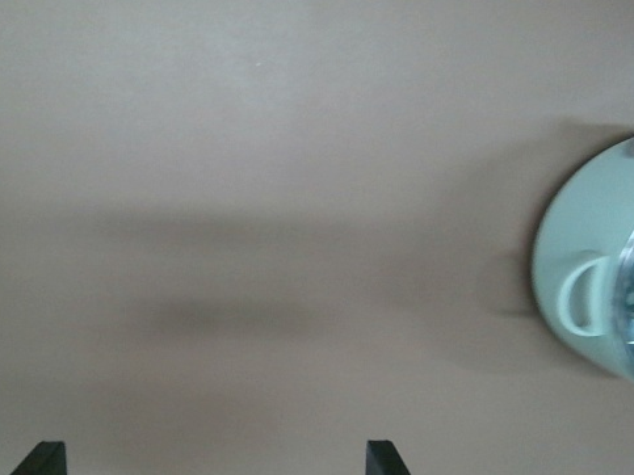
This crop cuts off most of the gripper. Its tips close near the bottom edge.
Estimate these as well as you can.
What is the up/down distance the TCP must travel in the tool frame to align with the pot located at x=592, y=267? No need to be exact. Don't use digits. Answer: three centimetres up
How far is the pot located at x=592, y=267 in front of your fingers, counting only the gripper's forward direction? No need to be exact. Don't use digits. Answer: twenty-six centimetres
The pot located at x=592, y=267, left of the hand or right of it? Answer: right
